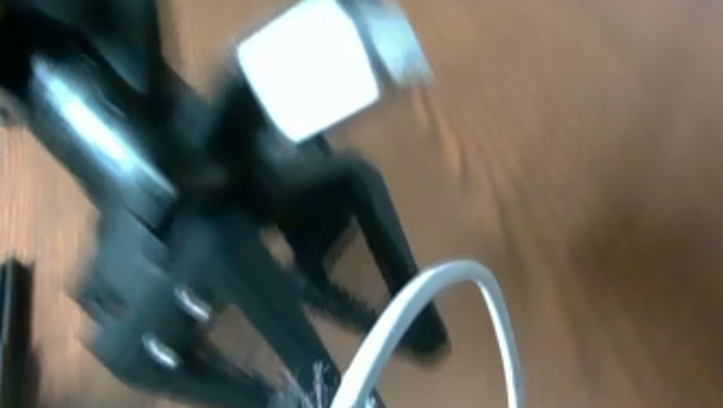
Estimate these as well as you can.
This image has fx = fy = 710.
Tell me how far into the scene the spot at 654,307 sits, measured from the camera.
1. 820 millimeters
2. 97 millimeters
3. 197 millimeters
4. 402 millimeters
4.
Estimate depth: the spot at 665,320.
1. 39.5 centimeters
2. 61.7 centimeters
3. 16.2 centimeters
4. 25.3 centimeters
1.
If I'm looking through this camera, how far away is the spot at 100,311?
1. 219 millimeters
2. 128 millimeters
1.
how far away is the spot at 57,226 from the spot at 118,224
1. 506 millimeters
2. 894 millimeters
1.
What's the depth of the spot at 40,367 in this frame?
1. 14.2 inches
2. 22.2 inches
2.
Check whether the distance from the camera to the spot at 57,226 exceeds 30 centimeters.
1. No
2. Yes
2.
